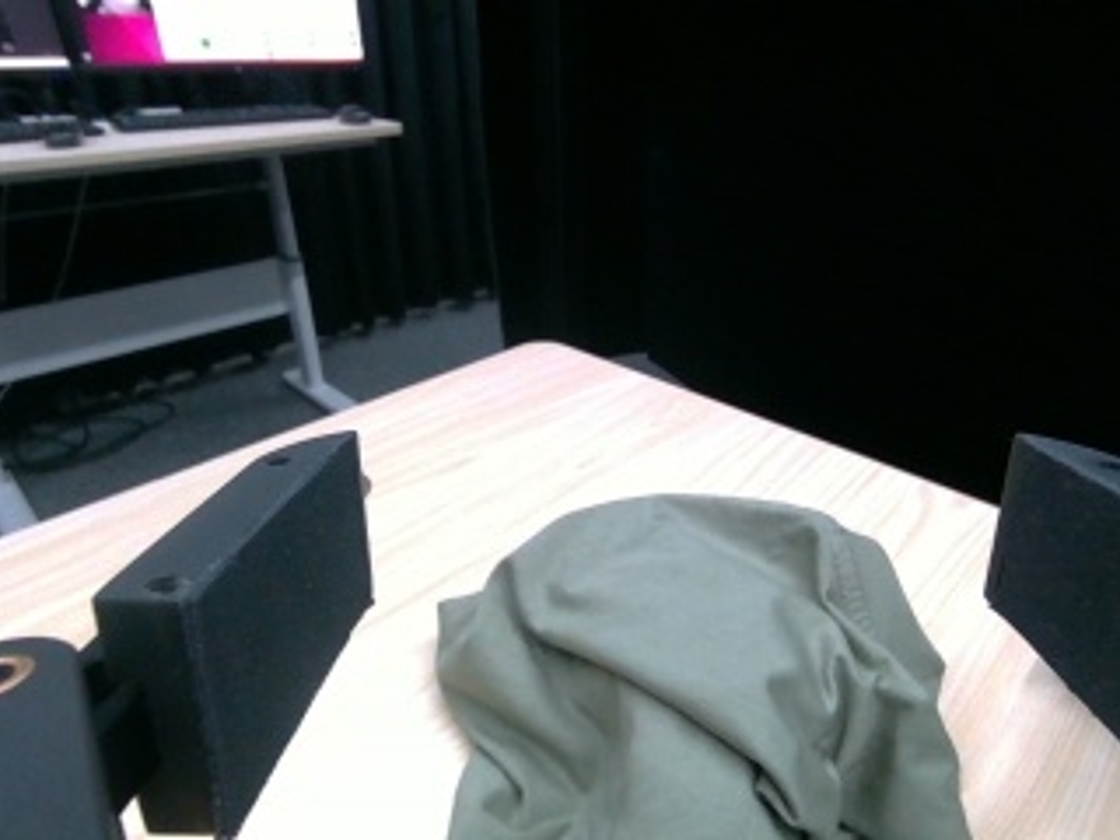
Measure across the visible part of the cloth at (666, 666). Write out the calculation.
Real size: about 18.8 cm
Opposite edges: (435, 666), (943, 666)
Size in pixels = 943 - 435 = 508 px
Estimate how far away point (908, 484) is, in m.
0.450
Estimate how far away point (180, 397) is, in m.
2.119
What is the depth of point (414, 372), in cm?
227.8
